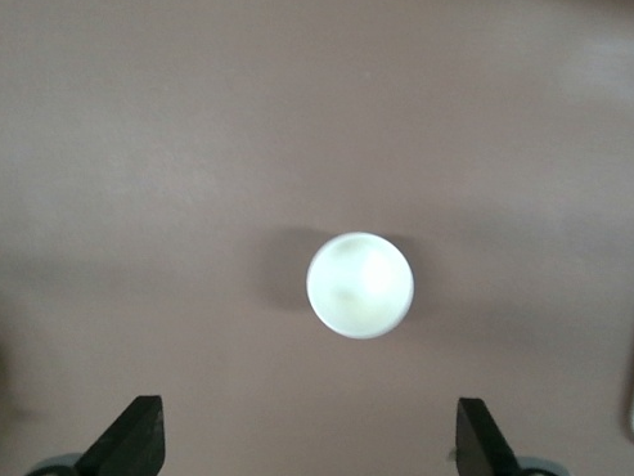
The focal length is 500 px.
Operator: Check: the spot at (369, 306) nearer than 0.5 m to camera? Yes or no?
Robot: Yes.
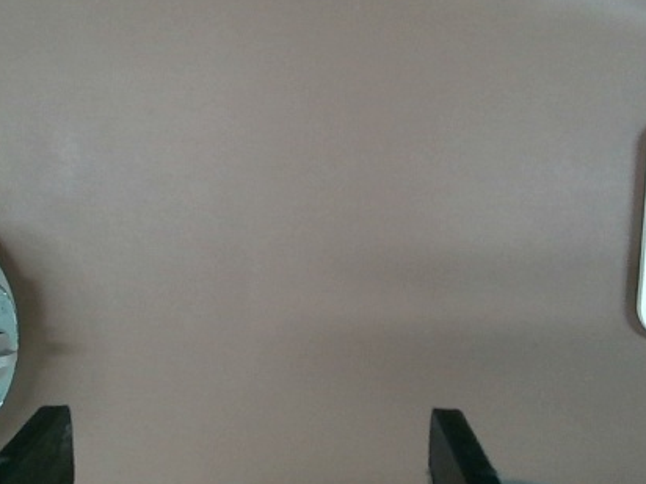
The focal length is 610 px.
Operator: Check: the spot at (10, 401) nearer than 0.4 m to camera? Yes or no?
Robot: No.
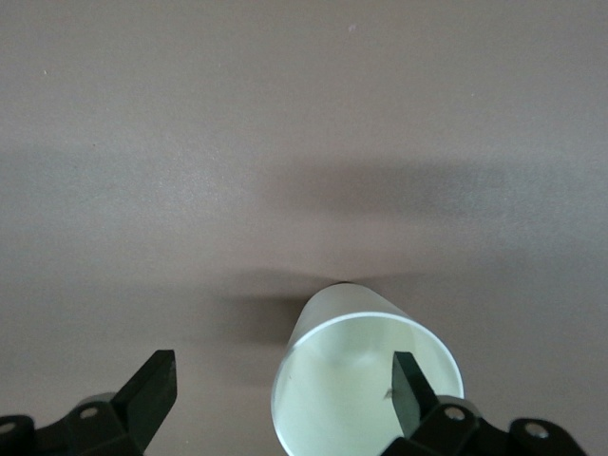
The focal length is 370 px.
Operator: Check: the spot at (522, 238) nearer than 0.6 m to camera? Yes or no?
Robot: Yes.
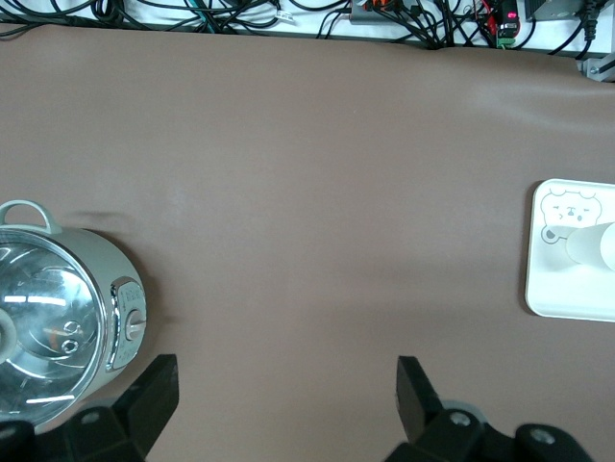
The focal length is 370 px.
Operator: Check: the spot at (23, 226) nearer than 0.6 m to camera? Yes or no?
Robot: Yes.
